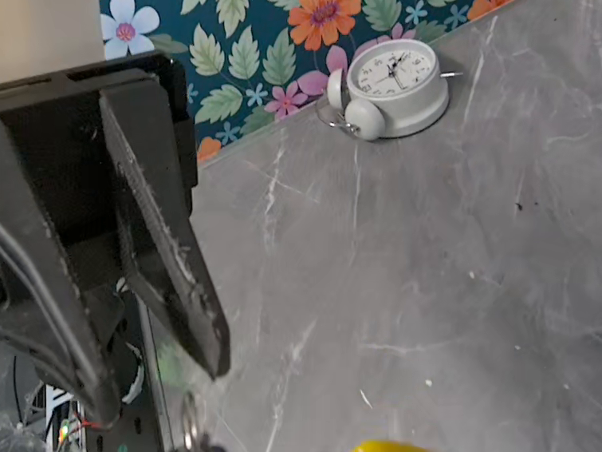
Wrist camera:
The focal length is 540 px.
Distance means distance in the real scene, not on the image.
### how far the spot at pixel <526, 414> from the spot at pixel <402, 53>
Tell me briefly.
390 mm

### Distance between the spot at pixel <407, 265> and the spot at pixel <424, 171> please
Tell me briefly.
Approximately 117 mm.

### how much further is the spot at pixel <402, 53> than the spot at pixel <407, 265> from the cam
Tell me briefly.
Estimated 117 mm.

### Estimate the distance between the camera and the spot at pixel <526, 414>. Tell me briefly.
Close to 453 mm.

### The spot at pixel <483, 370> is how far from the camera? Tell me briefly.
About 478 mm from the camera.

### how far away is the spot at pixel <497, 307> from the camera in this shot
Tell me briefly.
Approximately 506 mm.

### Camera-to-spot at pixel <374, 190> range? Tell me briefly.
Depth: 618 mm.

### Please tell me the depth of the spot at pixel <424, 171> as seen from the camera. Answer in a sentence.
The camera is 617 mm from the spot at pixel <424, 171>.

